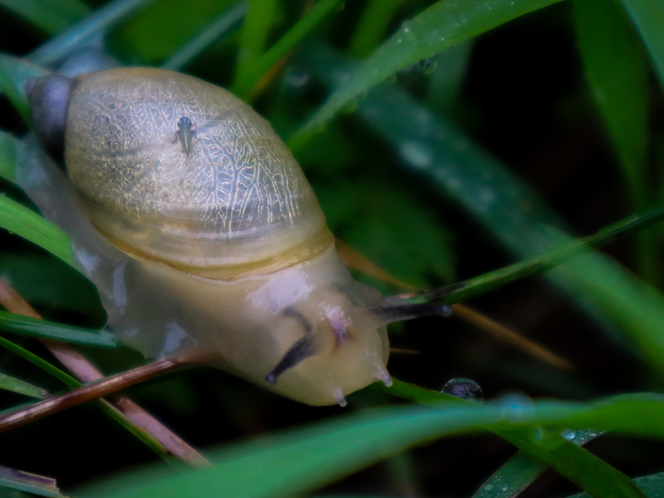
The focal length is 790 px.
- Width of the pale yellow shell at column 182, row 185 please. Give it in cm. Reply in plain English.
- That'd be about 0.7 cm.
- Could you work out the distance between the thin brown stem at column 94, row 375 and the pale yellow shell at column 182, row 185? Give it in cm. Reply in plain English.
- Somewhere around 0.8 cm.
